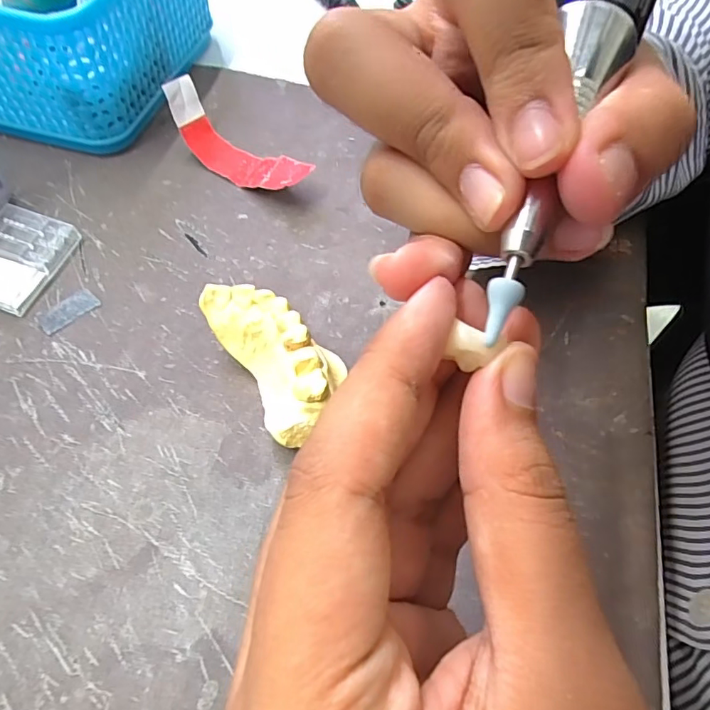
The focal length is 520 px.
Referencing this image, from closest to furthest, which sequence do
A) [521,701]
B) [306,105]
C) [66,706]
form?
1. [521,701]
2. [66,706]
3. [306,105]

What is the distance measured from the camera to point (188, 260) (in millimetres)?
226

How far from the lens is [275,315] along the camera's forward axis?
189mm

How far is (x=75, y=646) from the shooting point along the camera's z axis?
15.3 centimetres

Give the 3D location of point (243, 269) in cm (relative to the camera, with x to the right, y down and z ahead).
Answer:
(-4.9, -3.7, 22.6)

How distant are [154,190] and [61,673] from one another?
0.646ft

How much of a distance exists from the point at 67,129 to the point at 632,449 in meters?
0.282

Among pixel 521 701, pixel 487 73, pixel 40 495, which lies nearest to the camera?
pixel 521 701

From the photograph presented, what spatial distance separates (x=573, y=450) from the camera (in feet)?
0.641

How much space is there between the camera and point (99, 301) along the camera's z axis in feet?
0.697

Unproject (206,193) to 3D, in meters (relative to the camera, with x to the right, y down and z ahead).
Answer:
(-0.071, -0.077, 0.247)

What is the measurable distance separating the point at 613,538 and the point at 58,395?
20.6 cm

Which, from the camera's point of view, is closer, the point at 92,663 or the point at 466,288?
the point at 466,288

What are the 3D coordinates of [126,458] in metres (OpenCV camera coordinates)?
(-0.080, 0.036, 0.182)

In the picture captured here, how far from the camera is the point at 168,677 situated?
0.496 feet

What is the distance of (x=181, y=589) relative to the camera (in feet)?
0.535

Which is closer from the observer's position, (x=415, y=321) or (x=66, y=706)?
(x=415, y=321)

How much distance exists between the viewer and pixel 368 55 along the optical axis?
9.8 centimetres

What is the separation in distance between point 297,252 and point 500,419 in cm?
16.3

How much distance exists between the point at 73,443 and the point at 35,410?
0.020 m

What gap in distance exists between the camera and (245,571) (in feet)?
0.548

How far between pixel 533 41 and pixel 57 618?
0.192 meters

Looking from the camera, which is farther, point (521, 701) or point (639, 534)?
point (639, 534)
